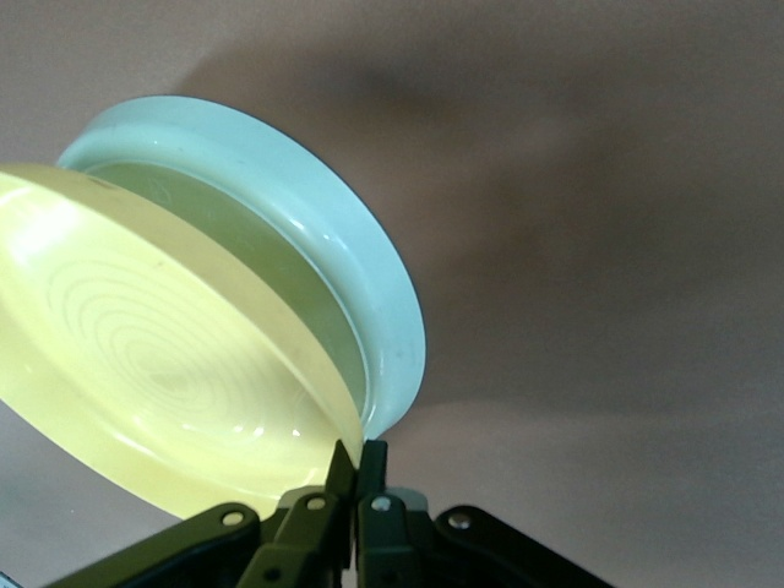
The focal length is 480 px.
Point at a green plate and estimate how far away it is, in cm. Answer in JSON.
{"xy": [308, 208], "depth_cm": 14.6}
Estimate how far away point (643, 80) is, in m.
0.114
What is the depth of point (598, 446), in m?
0.184
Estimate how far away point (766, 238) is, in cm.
12.4
